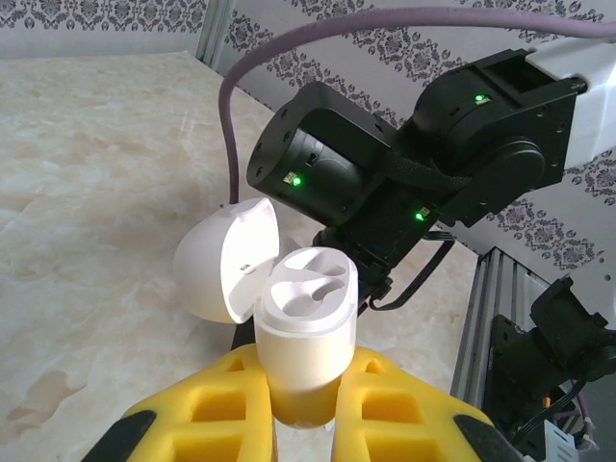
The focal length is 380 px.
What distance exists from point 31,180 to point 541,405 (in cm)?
61.3

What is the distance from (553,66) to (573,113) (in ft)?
0.106

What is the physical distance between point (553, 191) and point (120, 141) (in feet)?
2.246

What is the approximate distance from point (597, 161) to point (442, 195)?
554 mm

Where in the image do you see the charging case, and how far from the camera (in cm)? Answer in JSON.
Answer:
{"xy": [303, 337], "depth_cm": 7.1}

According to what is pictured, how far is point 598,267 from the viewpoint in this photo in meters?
0.370

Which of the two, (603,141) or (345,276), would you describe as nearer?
(345,276)

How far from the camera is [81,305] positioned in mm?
310

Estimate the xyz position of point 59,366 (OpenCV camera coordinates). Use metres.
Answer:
(-0.175, 0.096, 0.271)

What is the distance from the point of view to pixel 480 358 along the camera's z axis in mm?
472

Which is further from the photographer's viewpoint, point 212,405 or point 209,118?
point 209,118

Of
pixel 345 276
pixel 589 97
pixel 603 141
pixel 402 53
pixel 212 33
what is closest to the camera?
pixel 345 276

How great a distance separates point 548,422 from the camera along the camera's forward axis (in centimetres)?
44.2

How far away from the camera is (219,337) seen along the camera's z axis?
1.122 feet

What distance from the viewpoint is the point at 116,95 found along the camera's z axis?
1.828ft

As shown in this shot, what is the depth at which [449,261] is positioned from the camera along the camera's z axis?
613 mm

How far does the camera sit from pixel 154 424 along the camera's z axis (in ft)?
0.194

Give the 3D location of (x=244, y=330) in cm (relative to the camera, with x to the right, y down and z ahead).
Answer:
(-4.2, 7.1, 27.9)
